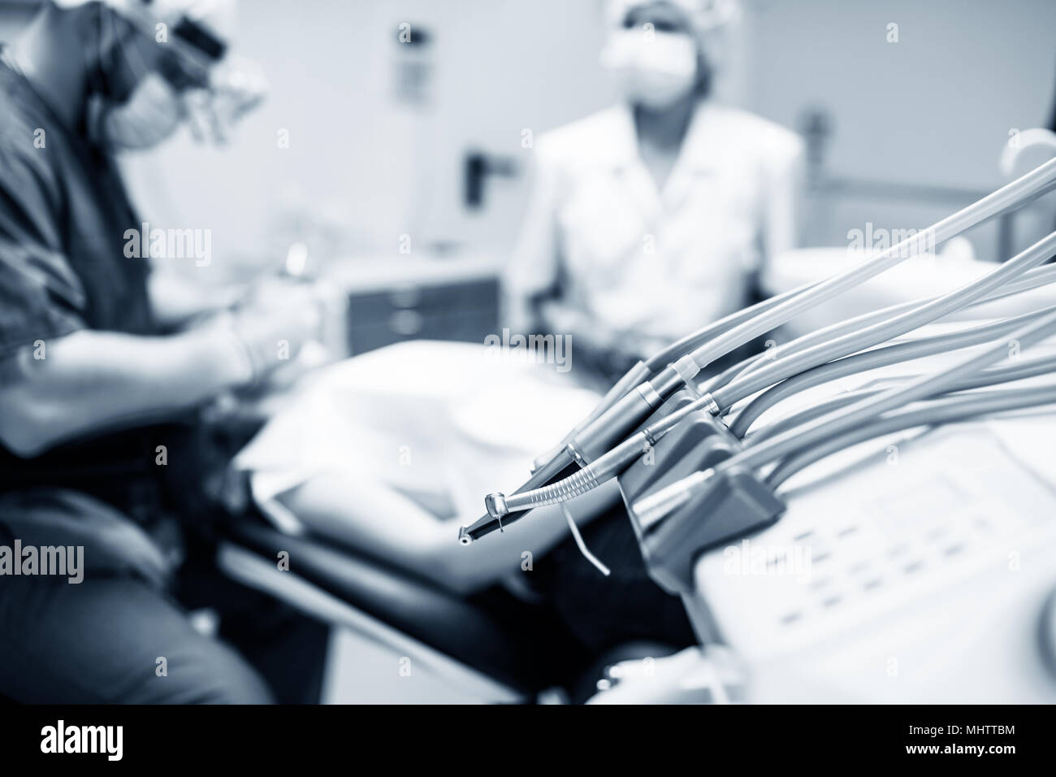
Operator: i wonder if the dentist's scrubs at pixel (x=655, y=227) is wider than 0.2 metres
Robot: Yes
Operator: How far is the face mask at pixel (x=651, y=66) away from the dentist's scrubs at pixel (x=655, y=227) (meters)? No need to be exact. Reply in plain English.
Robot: Close to 0.2 metres.
